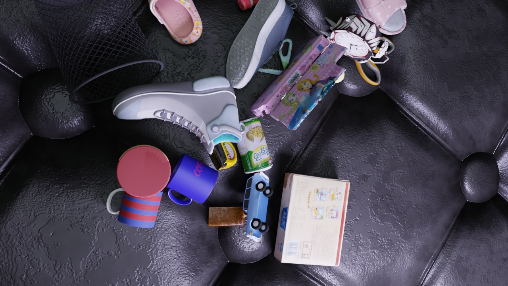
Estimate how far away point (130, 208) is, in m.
0.726
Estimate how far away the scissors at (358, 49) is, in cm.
93.3
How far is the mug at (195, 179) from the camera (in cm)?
79.2
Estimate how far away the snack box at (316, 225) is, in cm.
87.9
